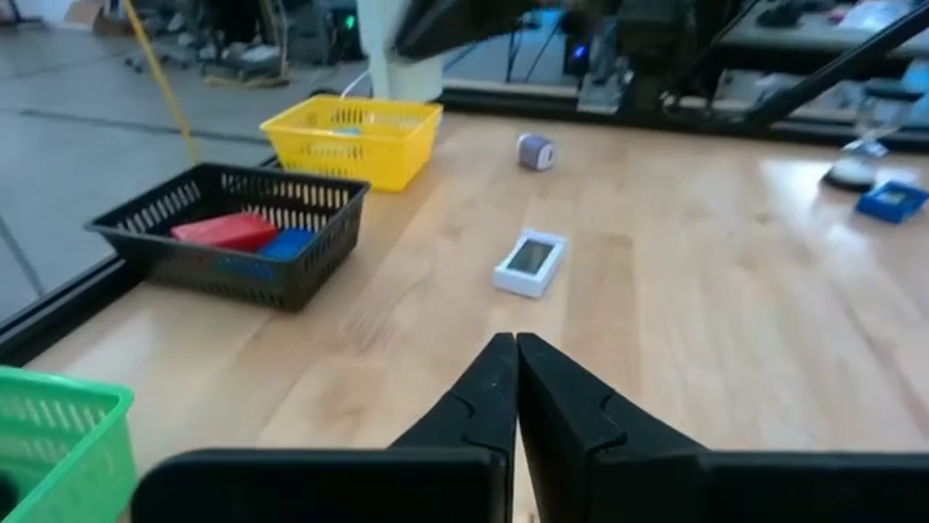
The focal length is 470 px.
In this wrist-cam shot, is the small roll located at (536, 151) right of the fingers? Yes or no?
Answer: Yes.
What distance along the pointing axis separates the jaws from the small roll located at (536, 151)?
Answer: Looks like 40.9 centimetres.
